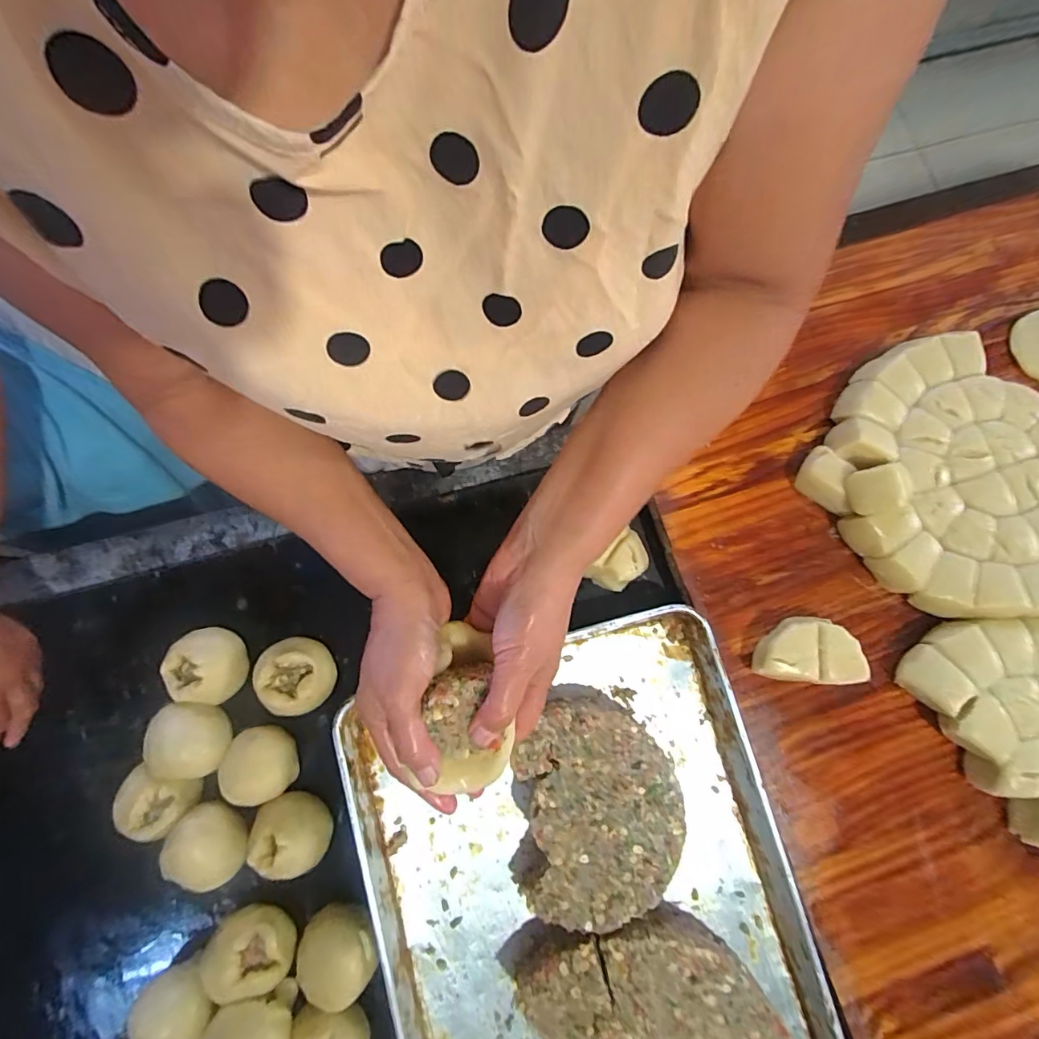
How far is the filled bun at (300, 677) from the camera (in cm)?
53.3
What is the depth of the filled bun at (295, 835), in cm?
50.0
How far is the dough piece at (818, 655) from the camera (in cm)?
52.7
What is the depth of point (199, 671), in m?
0.509
